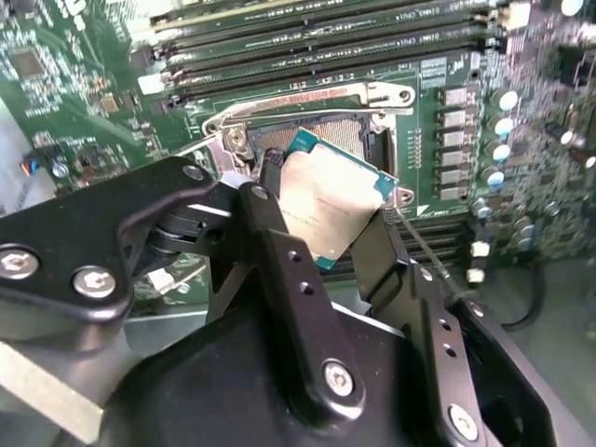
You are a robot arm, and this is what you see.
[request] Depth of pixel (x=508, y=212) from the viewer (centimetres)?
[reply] 20.9 cm
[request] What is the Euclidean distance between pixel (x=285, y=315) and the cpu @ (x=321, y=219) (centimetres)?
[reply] 8.5 cm
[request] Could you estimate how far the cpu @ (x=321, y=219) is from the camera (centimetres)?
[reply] 15.1 cm
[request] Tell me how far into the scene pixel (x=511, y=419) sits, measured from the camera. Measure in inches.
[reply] 3.5 in
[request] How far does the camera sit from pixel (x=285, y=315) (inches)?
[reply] 2.7 in
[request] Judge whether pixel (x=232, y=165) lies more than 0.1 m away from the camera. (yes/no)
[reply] yes
